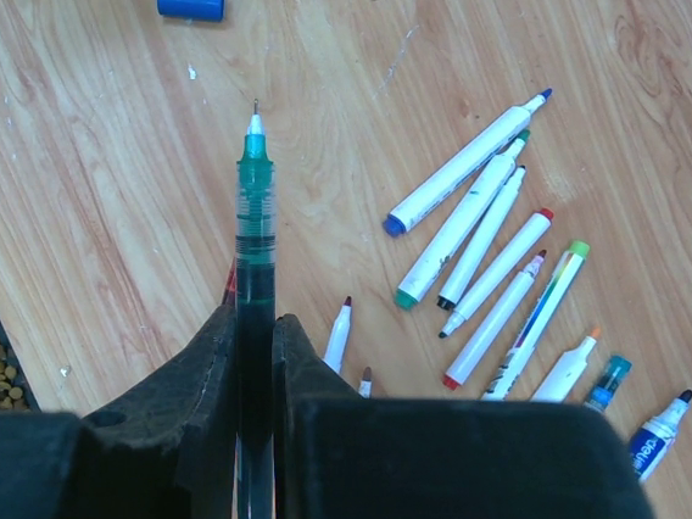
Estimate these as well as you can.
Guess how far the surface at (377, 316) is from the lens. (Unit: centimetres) That's 27.6 centimetres.
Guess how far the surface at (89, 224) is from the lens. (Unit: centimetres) That's 24.7 centimetres.
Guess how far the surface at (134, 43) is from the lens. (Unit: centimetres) That's 24.9 centimetres.
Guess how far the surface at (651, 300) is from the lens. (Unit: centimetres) That's 30.4 centimetres.
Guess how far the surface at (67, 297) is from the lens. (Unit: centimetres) That's 24.6 centimetres.
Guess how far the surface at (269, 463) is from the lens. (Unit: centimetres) That's 12.1 centimetres.
